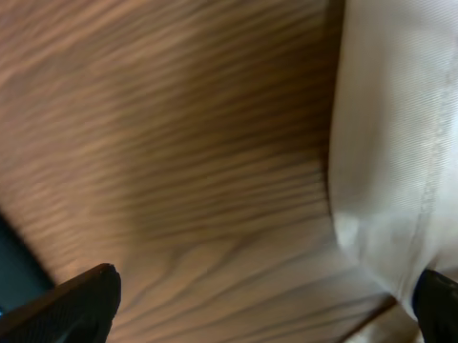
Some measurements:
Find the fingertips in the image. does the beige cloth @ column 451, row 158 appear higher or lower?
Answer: Higher.
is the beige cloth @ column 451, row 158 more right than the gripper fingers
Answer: Yes.
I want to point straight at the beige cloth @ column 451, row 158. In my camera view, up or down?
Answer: up
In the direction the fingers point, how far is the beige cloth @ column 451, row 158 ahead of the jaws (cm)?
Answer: 1.9
